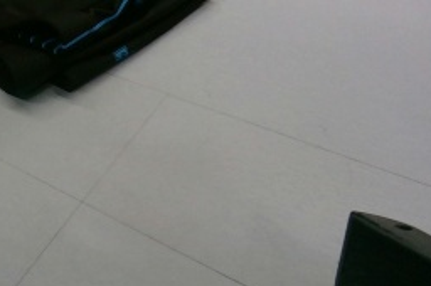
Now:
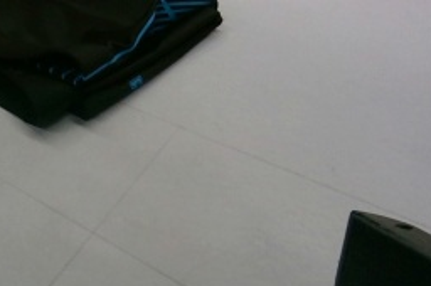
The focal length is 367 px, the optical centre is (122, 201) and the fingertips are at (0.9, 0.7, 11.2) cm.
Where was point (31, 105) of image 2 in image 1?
[11, 75]
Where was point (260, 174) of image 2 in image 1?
[250, 137]
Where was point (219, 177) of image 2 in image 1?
[209, 142]
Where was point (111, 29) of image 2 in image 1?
out of view
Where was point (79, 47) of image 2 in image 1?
[58, 14]
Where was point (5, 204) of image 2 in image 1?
out of view
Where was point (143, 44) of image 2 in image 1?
[128, 11]
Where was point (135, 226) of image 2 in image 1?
[124, 193]
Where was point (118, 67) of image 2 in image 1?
[101, 35]
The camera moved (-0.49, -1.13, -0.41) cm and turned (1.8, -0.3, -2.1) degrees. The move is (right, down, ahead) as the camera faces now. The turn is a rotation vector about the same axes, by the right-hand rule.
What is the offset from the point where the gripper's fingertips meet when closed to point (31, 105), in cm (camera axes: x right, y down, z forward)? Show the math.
In image 1: (11, 75)
Lens distortion: small
With the camera's turn undone = (11, 75) rotated by (-1.8, 0.3, 2.1) degrees = (19, 84)
Shift in y = 84 - 105 = -21 px
Pixels from centre = 84 - 201 = -117 px
Depth = (focal length × move down - pixels from centre × move ahead) / shift = (367 × (-1.13) - (-117) × (-0.41)) / (-21) = (-414.71 - 47.97) / (-21) = -462.68 / (-21) = 22.0 cm
Right of the camera = (x - centre x) × depth / focal length = (31 - 122) × 22.0 / 367 = -5.5 cm
Down from the camera = (y - centre y) × depth / focal length = (105 - 201) × 22.0 / 367 = -5.8 cm
Offset = (right, down, depth) - fingertips = (-5.5, -5.8, 22.0) - (0.9, 0.7, 11.2) = (-6.4, -6.5, 10.8) cm
Between the fingers? no
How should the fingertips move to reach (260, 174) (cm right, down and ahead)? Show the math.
In image 1: (250, 137)
Lens distortion: small
With the camera's turn undone = (250, 137) rotated by (-1.8, 0.3, 2.1) degrees = (254, 153)
Shift in y = 153 - 174 = -21 px
Pixels from centre = 153 - 201 = -48 px
Depth = (focal length × move down - pixels from centre × move ahead) / shift = (367 × (-1.13) - (-48) × (-0.41)) / (-21) = (-414.71 - 19.68) / (-21) = -434.39 / (-21) = 20.7 cm
Right of the camera = (x - centre x) × depth / focal length = (260 - 122) × 20.7 / 367 = 7.8 cm
Down from the camera = (y - centre y) × depth / focal length = (174 - 201) × 20.7 / 367 = -1.5 cm
Offset = (right, down, depth) - fingertips = (7.8, -1.5, 20.7) - (0.9, 0.7, 11.2) = (6.9, -2.2, 9.5) cm
Between the fingers? no
